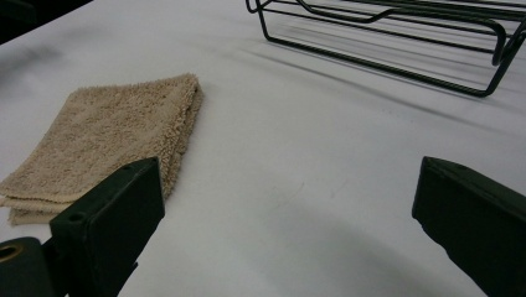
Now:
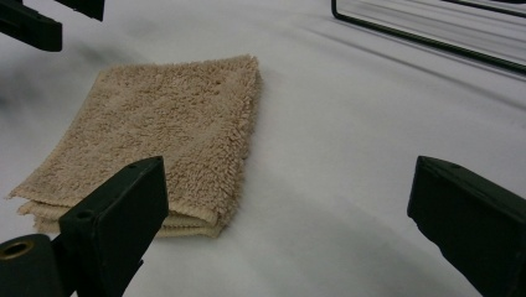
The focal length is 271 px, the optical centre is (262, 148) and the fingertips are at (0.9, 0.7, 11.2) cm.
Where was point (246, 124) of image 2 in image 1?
[181, 125]
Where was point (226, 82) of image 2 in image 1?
[169, 95]
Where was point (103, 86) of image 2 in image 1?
[72, 105]
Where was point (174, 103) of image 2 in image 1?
[127, 114]
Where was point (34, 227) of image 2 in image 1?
[8, 220]
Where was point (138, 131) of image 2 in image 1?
[97, 138]
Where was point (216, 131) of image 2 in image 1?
[156, 132]
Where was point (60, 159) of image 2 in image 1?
[32, 164]
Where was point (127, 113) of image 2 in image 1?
[89, 124]
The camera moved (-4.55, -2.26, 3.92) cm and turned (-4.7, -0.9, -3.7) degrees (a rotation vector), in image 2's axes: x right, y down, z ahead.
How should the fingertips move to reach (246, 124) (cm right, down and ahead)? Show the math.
Same point in image 1: (181, 125)
Lens distortion: small
Corrected for the turn = (181, 125) rotated by (4.7, 0.9, 3.7) degrees = (187, 97)
Parallax in x = 187 - 246 = -59 px
Pixels from centre = 187 - 262 = -75 px
Depth = (focal length * move right - pixels from centre * move ahead) / parallax = (271 * (-4.55) - (-75) * 3.92) / (-59) = (-1233.05 - (-294)) / (-59) = -939.05 / (-59) = 15.9 cm
Right of the camera = (x - centre x) * depth / focal length = (246 - 262) * 15.9 / 271 = -0.9 cm
Down from the camera = (y - centre y) * depth / focal length = (124 - 148) * 15.9 / 271 = -1.4 cm
Offset = (right, down, depth) - fingertips = (-0.9, -1.4, 15.9) - (0.9, 0.7, 11.2) = (-1.8, -2.1, 4.7) cm
Between the fingers? no
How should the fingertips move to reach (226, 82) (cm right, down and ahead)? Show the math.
Same point in image 1: (169, 95)
Lens distortion: small
Corrected for the turn = (169, 95) rotated by (4.7, 0.9, 3.7) degrees = (176, 66)
Parallax in x = 176 - 226 = -50 px
Pixels from centre = 176 - 262 = -86 px
Depth = (focal length * move right - pixels from centre * move ahead) / parallax = (271 * (-4.55) - (-86) * 3.92) / (-50) = (-1233.05 - (-337.12)) / (-50) = -895.93 / (-50) = 17.9 cm
Right of the camera = (x - centre x) * depth / focal length = (226 - 262) * 17.9 / 271 = -2.4 cm
Down from the camera = (y - centre y) * depth / focal length = (82 - 148) * 17.9 / 271 = -4.4 cm
Offset = (right, down, depth) - fingertips = (-2.4, -4.4, 17.9) - (0.9, 0.7, 11.2) = (-3.3, -5.1, 6.7) cm
Between the fingers? no
